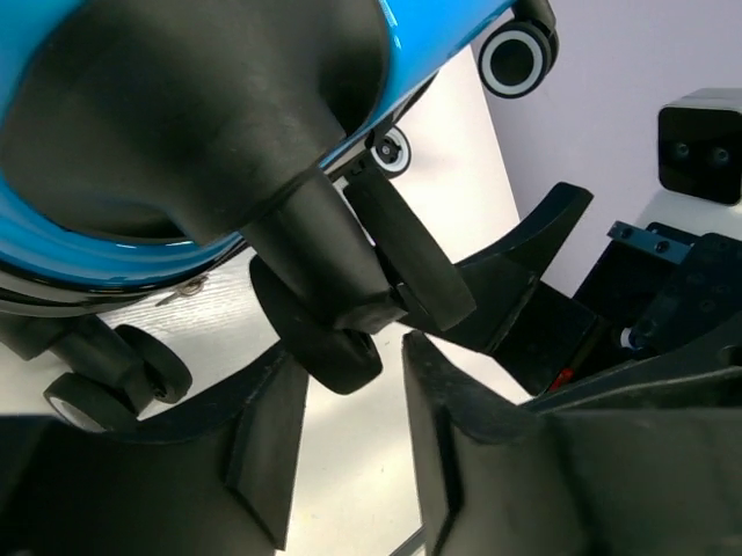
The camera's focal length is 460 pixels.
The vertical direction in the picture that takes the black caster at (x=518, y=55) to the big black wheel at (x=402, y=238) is down.
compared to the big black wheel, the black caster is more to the right in this shot.
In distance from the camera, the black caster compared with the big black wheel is farther.
